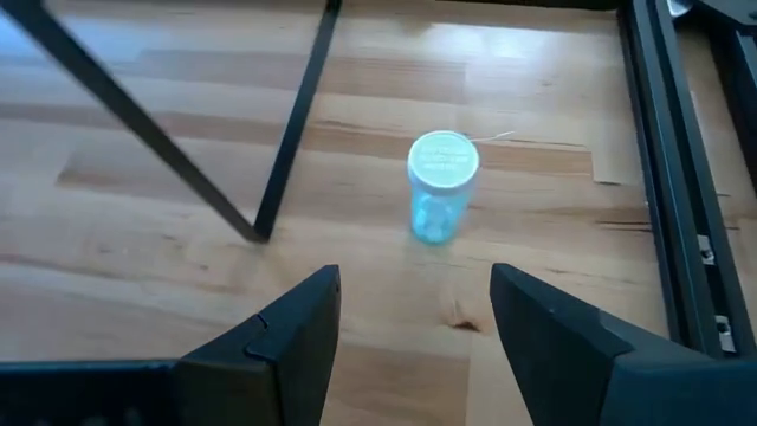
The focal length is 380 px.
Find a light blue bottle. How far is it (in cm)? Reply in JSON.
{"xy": [442, 157], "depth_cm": 14.6}
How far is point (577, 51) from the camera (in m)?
0.255
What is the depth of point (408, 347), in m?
0.176
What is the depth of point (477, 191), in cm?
21.1
